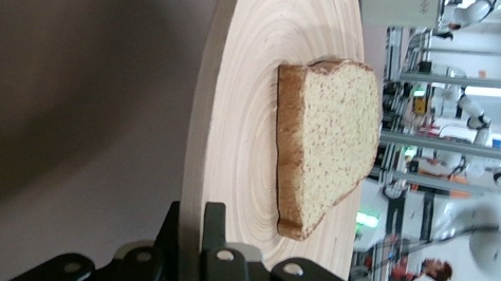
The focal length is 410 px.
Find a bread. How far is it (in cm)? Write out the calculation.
Position in the image: (334, 147)
Opposite edges: (328, 59), (328, 210)
Size in pixels = 210 - 59 = 151 px
Real size: about 10.6 cm
Depth = focal length * real size / size in pixels = 410 * 10.6 / 151 = 28.8 cm
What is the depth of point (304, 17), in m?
0.263
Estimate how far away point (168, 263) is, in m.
0.126
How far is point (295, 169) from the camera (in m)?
0.252
